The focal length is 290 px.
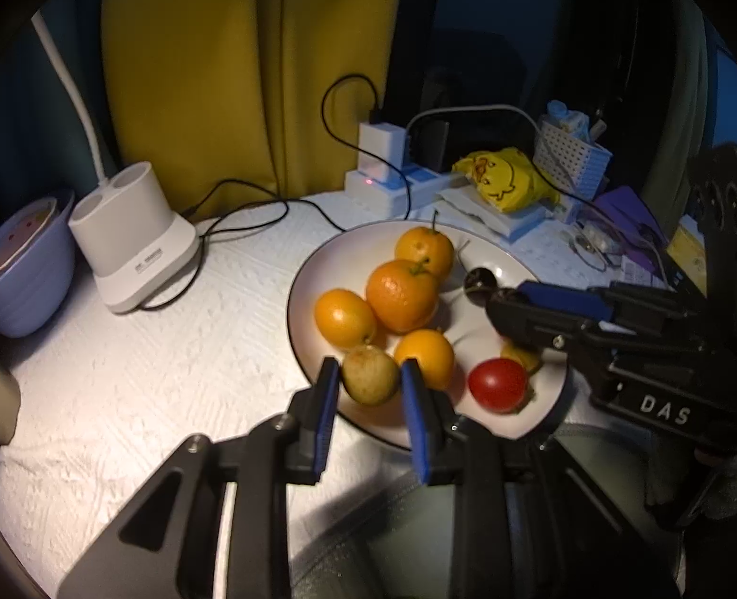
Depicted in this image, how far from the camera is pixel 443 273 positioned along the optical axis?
0.626 feet

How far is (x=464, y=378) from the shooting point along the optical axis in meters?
0.162

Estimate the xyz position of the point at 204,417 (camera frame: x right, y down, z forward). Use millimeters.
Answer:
(-90, 65, 132)

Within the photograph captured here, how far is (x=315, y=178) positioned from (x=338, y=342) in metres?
0.217

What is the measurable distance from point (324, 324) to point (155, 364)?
118 millimetres

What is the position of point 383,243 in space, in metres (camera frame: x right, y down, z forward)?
(0.012, -0.043, 0.217)

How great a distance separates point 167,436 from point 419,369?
13.9 cm

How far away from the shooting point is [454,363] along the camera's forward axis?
0.140 m

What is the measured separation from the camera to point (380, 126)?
25.3cm

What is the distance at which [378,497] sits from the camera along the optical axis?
115 mm

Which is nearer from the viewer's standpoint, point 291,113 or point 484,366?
point 484,366

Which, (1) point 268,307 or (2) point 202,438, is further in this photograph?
(1) point 268,307

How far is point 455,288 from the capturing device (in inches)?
8.30

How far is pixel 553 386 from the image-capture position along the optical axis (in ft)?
0.447

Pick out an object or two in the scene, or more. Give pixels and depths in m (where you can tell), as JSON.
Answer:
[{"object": "small brownish-green fruit", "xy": [371, 381], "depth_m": 0.112}, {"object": "lilac bowl", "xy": [24, 269]}, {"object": "white plate", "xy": [485, 259]}, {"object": "white basket", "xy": [570, 155], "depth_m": 0.300}]

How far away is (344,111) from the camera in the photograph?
24.2 centimetres

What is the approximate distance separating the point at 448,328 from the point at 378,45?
9.92 inches

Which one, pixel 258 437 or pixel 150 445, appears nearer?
pixel 258 437
